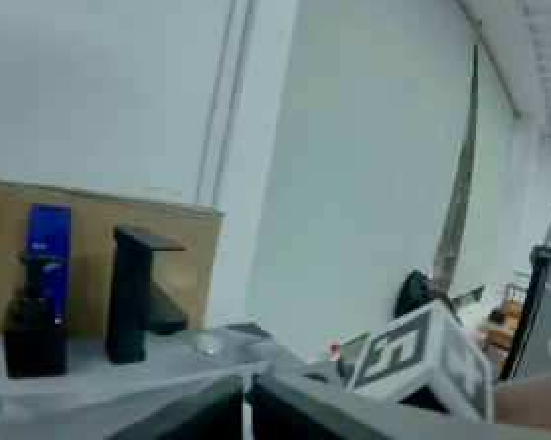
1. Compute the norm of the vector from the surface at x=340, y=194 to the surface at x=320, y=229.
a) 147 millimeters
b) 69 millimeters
a) 147 millimeters
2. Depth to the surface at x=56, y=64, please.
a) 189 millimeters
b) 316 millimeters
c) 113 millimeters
b) 316 millimeters
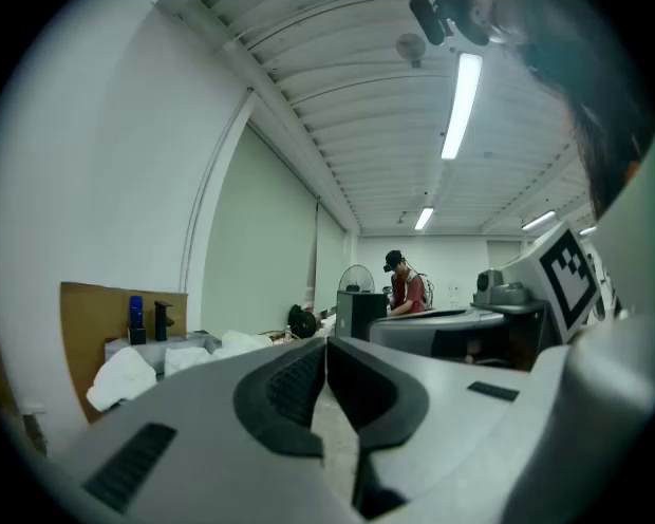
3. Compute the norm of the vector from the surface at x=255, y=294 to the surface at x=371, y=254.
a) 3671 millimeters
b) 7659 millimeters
a) 3671 millimeters
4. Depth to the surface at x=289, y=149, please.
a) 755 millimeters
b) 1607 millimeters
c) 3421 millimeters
b) 1607 millimeters
